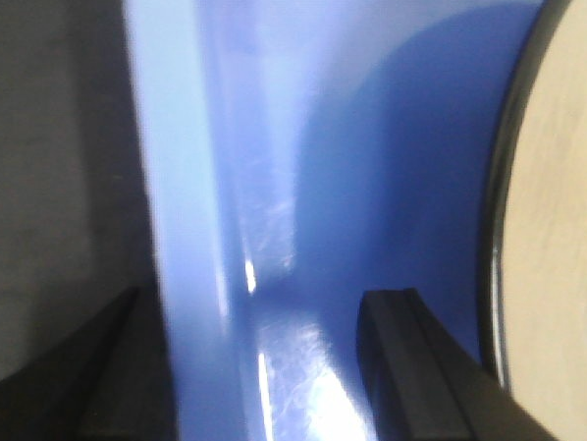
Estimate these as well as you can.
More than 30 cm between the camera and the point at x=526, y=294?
nope
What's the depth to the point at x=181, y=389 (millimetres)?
about 103 mm
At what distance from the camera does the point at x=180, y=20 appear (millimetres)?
about 108 mm
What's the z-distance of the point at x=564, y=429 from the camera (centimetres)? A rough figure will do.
about 13 cm
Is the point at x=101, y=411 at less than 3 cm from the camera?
nope
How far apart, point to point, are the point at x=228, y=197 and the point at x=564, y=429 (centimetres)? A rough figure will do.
about 11 cm
